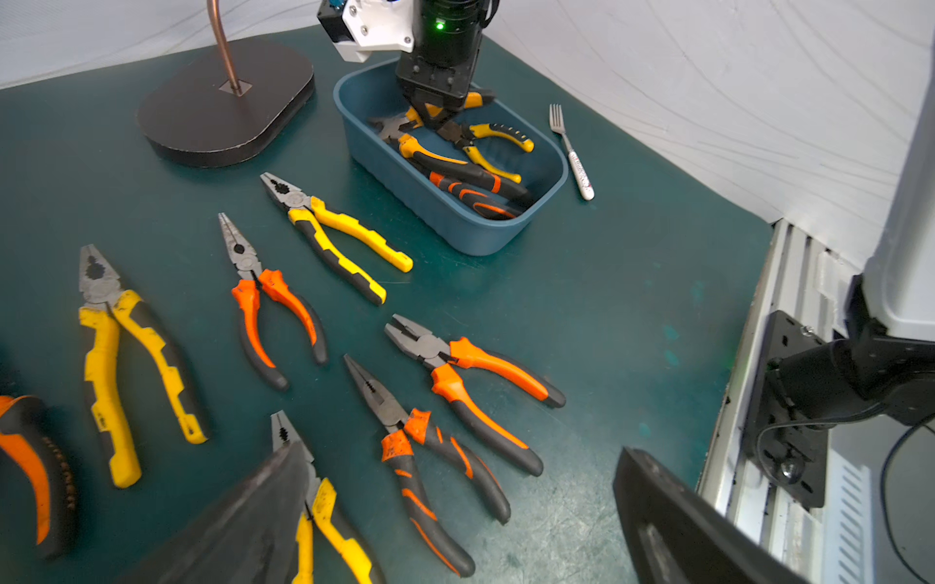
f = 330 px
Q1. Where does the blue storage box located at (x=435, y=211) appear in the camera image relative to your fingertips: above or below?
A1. above

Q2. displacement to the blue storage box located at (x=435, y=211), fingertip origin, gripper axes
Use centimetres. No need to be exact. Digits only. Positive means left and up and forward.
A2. (+3, +0, +25)

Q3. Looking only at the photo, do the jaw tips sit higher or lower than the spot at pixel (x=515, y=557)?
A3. higher

